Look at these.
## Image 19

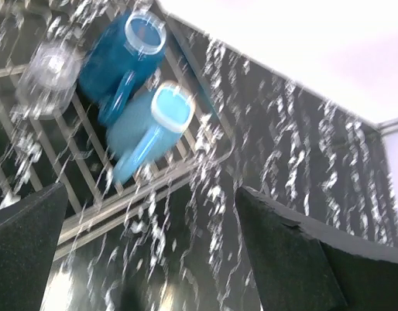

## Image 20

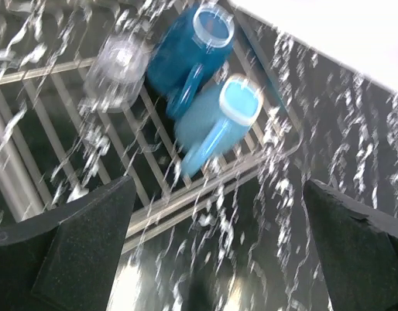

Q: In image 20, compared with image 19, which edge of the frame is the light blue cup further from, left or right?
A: Left.
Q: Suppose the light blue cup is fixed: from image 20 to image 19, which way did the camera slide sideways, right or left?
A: Right.
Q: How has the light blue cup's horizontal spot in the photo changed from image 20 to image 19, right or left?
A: Left.
